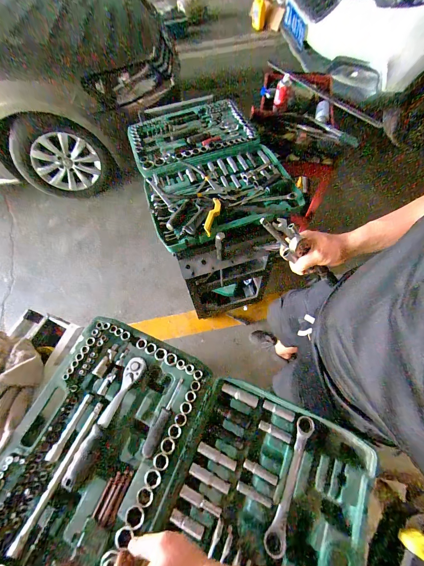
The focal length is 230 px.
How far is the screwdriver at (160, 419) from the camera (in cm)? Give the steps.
Edge pixels: (179, 379), (147, 459)
Physical span parallel to the image plane ~ 17.3 cm
Apparent span = sqrt((179 - 147)**2 + (459 - 379)**2) = 86 px
Distance from the camera = focal length * physical span / apparent span = 230 * 17.3 / 86 = 46.3 cm
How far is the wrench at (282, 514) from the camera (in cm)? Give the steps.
Edge pixels: (305, 416), (272, 557)
Physical span parallel to the image plane ~ 26.2 cm
Apparent span = sqrt((305 - 272)**2 + (557 - 416)**2) = 145 px
Distance from the camera = focal length * physical span / apparent span = 230 * 26.2 / 145 = 41.6 cm
